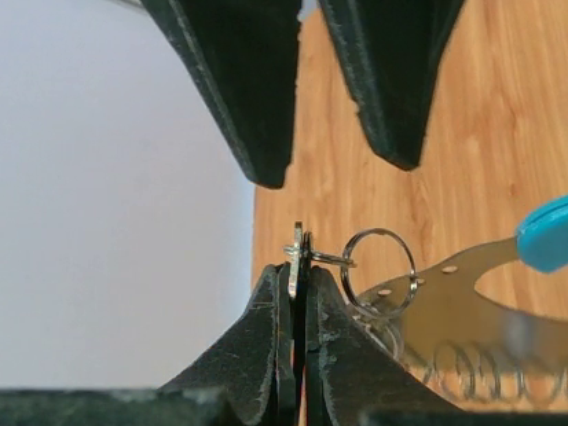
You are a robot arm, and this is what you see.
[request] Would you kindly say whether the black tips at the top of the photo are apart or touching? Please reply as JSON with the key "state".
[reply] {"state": "apart"}
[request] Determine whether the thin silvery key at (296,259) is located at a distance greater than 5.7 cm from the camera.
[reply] yes
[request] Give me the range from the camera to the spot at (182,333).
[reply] 77.9 cm
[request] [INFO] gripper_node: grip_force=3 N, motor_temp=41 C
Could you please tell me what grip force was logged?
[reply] The logged grip force was 3 N.
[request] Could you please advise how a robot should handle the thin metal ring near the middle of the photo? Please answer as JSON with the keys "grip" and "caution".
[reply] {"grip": "pinch the ring gently by its rim", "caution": "avoid pulling hard, as the wire could bend or snag on nearby parts"}
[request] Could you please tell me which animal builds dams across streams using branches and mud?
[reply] The beaver
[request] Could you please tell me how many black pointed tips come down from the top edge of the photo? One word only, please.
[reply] Two
